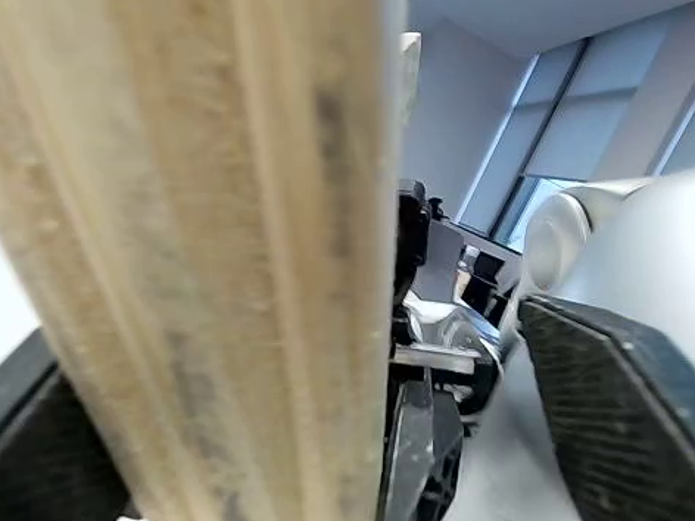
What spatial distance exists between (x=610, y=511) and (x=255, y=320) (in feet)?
0.186

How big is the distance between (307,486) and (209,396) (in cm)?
2.3

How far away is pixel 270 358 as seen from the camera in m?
0.058

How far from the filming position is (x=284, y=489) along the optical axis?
0.068 metres

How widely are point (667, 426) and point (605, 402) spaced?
11 mm

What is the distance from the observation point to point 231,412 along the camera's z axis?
0.061 meters

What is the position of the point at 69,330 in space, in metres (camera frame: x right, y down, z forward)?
(-0.035, 0.009, 0.058)

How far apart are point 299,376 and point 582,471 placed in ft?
0.158

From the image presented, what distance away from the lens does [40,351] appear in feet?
0.207

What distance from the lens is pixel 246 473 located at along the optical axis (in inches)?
2.61

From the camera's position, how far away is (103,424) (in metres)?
0.060

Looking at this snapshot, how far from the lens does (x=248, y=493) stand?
68 mm

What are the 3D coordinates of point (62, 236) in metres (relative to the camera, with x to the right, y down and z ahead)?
(-0.033, -0.003, 0.053)

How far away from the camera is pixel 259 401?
0.061 m

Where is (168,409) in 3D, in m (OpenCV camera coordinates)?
(-0.024, 0.020, 0.061)

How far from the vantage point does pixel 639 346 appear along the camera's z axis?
0.061 meters

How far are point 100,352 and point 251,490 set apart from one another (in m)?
0.031
